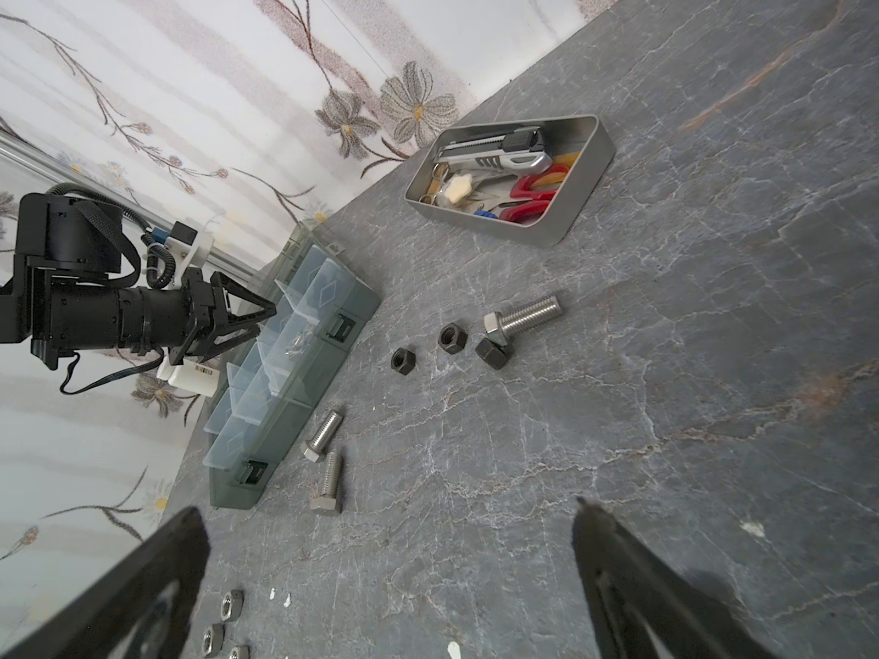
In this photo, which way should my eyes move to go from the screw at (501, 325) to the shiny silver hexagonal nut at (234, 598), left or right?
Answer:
left
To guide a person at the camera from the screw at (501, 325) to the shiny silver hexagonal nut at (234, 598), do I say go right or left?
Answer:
left
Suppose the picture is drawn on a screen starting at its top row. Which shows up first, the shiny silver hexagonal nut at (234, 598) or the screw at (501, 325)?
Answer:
the screw
